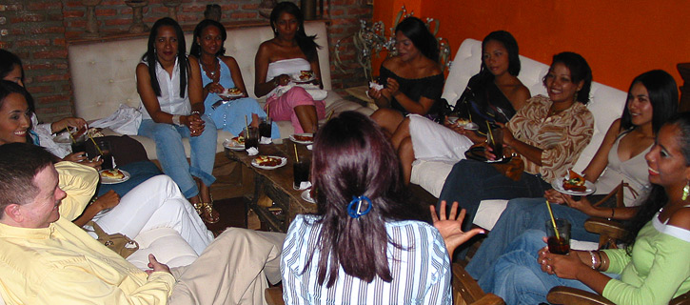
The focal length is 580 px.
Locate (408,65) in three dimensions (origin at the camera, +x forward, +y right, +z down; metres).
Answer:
(4.02, 0.45, -0.61)

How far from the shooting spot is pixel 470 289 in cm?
168

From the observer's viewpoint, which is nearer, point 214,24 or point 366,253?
point 366,253

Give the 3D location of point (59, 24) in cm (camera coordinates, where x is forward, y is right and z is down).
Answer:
(476, -236, -106)

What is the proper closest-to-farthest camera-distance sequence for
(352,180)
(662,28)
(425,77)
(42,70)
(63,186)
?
(352,180) → (63,186) → (662,28) → (425,77) → (42,70)

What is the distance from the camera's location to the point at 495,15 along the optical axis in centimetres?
451

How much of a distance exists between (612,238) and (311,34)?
10.5 feet

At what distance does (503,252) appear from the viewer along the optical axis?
8.16ft

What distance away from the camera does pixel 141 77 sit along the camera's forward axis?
3840 millimetres

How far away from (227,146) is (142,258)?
1.08 meters

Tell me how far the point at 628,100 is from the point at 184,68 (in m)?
2.75

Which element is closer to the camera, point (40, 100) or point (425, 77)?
point (425, 77)

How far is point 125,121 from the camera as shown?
397 cm

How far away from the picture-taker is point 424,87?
3926 mm

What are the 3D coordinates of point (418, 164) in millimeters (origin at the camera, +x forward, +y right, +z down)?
(3445, 439, 71)

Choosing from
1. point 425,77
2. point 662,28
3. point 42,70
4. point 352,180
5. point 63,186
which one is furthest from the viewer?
point 42,70

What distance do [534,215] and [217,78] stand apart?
2603 millimetres

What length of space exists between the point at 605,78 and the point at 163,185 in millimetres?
2810

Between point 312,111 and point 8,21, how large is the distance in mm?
2614

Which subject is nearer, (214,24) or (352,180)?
(352,180)

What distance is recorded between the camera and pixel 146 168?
3.21 metres

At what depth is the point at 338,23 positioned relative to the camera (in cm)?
586

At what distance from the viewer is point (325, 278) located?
147cm
